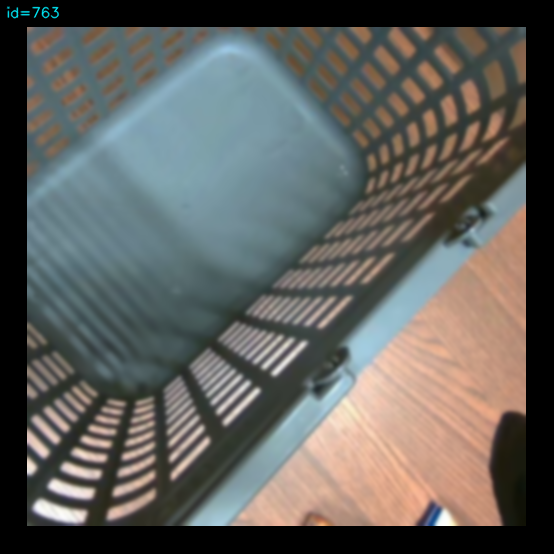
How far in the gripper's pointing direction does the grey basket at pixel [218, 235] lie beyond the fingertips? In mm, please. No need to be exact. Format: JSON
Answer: {"estimate_mm": 362}
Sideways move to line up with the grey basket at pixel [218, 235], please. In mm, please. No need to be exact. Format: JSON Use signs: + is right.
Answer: {"right_mm": -31}
